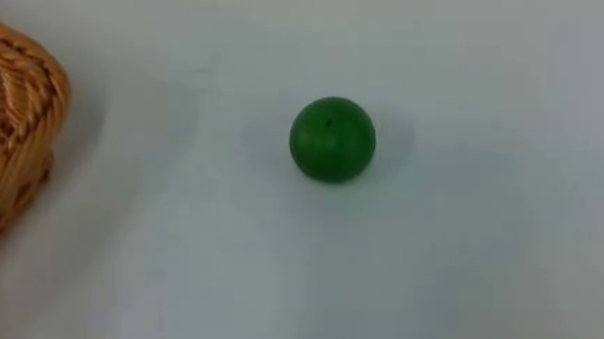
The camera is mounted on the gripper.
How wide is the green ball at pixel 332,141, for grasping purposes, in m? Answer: 0.044 m.
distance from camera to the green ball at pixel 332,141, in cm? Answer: 42.3 cm.
